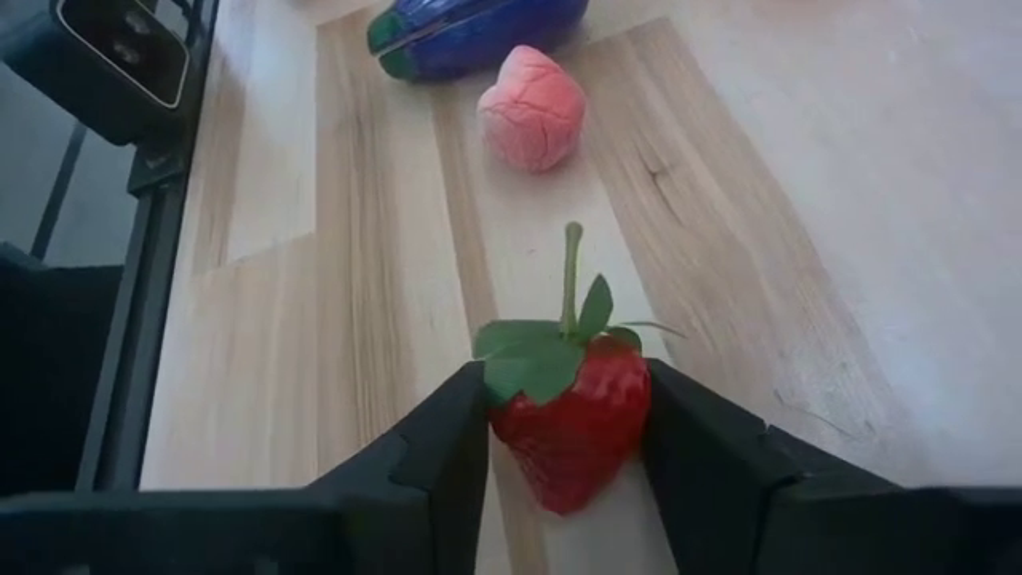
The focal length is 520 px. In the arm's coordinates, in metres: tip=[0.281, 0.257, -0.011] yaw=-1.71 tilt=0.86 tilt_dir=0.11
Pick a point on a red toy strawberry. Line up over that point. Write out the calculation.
Red toy strawberry: pixel (566, 372)
Going straight down, the gripper lands at: (563, 378)
Offset right in the picture: about 0.003 m
Offset up in the picture: about -0.005 m
Picture right, in the arm's axes = (cos(yaw), sin(yaw)) = (cos(-1.71), sin(-1.71)) = (-0.139, -0.990)
Picture up, in the arm's axes = (-sin(yaw), cos(yaw)) = (0.990, -0.139)
Move = offset right * picture right + offset up * picture up = 0.003 * (-0.139, -0.990) + (-0.005) * (0.990, -0.139) = (-0.005, -0.002) m
Target = tip + move = (0.281, 0.257) + (-0.005, -0.002) = (0.276, 0.255) m
Distance to move = sqrt((-0.005)^2 + (-0.002)^2) = 0.005 m
Lined up already (within 0.02 m)? 0.005 < 0.02, so yes
